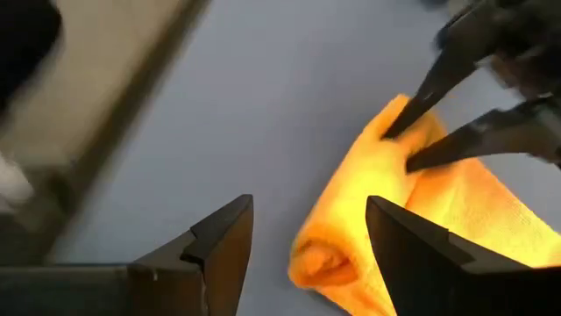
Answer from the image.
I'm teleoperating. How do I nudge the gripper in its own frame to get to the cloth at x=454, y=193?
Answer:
right by 0.122 m, down by 0.045 m, forward by 0.097 m
